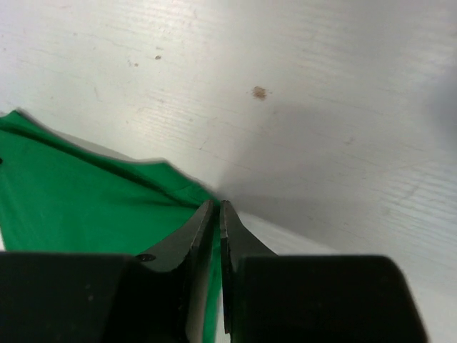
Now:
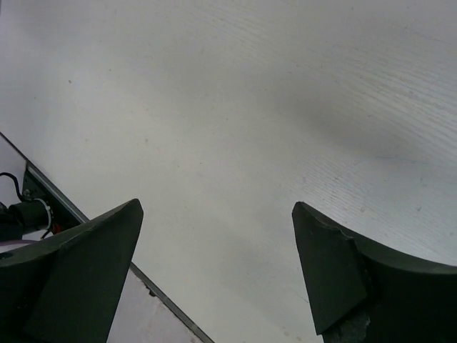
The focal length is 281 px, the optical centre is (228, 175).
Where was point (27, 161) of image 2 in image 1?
out of view
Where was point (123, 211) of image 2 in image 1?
on the gripper
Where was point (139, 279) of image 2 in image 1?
out of view
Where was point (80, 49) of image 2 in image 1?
out of view
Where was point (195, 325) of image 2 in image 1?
out of view
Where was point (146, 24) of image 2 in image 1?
out of view
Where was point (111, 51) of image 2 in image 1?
out of view
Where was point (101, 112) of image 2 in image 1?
out of view
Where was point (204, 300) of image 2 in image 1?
out of view
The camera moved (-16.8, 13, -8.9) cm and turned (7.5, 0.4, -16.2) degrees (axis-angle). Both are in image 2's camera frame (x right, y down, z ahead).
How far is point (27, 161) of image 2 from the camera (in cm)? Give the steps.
Same point in image 1: out of view, so can't triangulate
Depth ≈ 59.1 cm
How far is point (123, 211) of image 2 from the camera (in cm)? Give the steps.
Same point in image 1: it moves with the camera, so can't triangulate
Depth ≈ 12.5 cm
